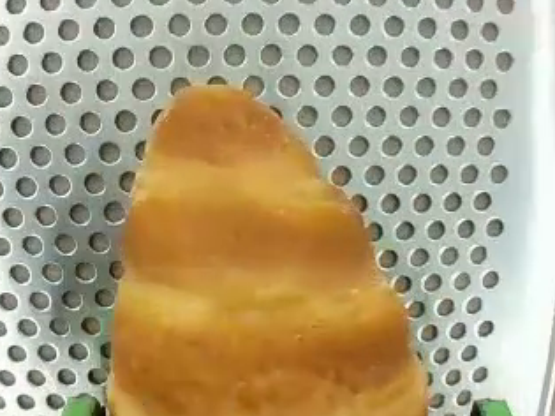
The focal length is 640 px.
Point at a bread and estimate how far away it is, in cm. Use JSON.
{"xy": [266, 390], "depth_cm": 10.6}
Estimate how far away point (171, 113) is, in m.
0.120
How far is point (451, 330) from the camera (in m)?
0.165
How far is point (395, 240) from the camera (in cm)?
15.4
